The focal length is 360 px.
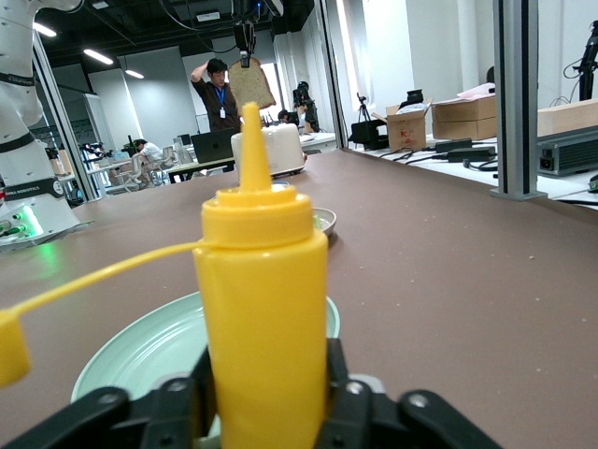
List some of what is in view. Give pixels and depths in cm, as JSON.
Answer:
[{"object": "yellow squeeze bottle", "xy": [263, 318], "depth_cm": 10.7}]

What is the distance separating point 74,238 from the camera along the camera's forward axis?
34.56 inches

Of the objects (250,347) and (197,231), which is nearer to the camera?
(250,347)

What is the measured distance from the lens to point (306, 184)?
1000 millimetres

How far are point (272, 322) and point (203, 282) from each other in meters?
0.025

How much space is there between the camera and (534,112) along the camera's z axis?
51.2 cm

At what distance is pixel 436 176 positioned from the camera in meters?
0.802

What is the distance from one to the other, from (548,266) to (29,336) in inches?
21.89

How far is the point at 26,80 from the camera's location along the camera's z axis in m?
0.842

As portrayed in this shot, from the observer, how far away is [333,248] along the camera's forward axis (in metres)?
0.495

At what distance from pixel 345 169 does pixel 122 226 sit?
0.646 meters

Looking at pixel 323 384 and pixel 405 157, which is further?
pixel 405 157

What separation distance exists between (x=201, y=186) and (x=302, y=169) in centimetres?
39.4

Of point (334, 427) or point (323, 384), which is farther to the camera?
point (323, 384)

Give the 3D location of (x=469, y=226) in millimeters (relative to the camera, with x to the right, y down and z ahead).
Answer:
(223, 1, 479)

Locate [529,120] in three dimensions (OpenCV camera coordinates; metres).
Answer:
(0.325, -0.151, 0.512)

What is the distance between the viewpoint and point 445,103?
1.409 meters

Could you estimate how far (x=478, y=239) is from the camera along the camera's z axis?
17.04 inches
